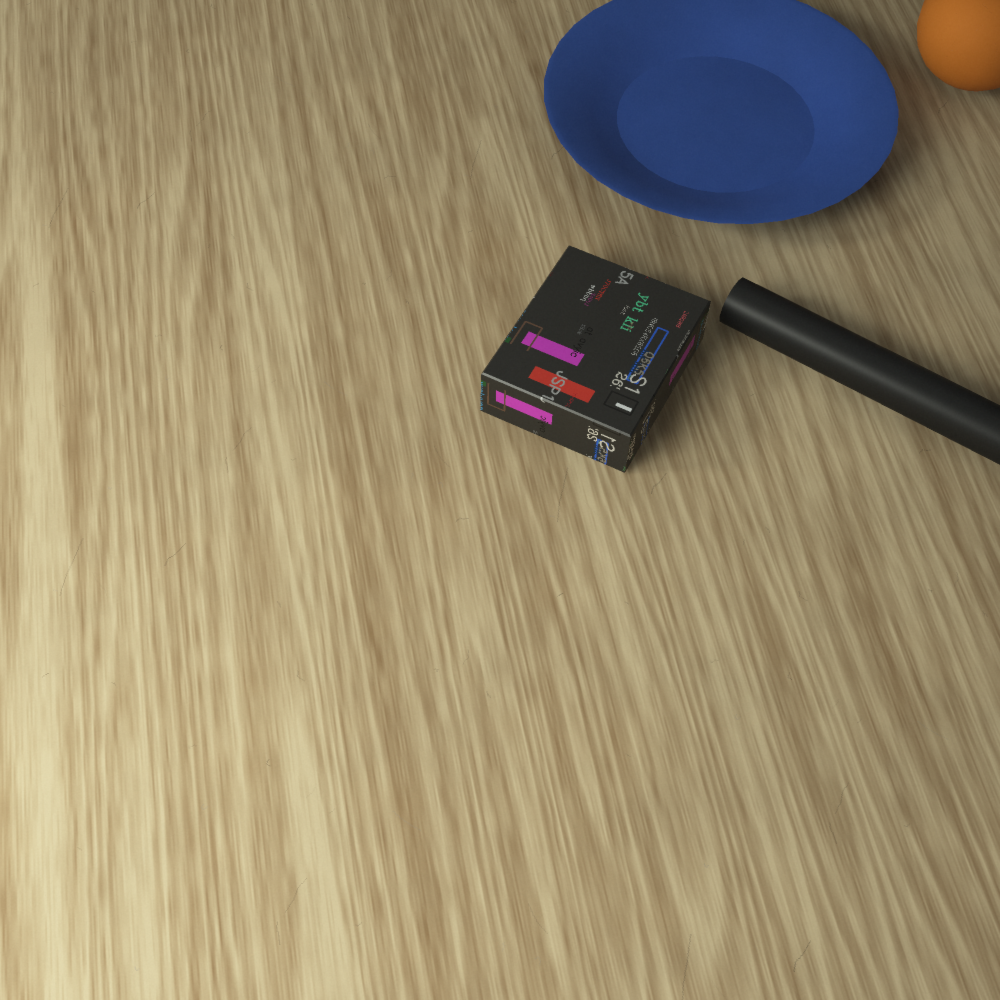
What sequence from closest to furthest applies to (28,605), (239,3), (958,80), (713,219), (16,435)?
(28,605) < (16,435) < (713,219) < (958,80) < (239,3)

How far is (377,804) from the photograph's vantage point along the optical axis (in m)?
0.598

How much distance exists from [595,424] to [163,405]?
8.17 inches

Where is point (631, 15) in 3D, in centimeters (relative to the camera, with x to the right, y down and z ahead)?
(7.5, -27.7, 84.7)

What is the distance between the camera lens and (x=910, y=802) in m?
0.603

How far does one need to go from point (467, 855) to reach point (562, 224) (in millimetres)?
348

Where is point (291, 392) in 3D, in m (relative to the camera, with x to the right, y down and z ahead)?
(-0.101, -0.052, 0.713)

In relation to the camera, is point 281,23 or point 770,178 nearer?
point 770,178

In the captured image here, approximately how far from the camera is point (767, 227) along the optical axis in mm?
781

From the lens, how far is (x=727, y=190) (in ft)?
2.593

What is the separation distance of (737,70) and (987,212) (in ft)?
0.537

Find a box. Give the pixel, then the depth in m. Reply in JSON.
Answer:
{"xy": [594, 357], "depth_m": 0.691}

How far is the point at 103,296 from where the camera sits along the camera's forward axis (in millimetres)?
744

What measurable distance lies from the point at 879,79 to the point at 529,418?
301 millimetres

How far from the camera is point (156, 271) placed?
0.754 meters

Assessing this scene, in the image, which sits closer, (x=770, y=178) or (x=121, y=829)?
(x=121, y=829)

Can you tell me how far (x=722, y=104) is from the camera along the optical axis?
828 millimetres

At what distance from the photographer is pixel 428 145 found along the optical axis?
810 mm
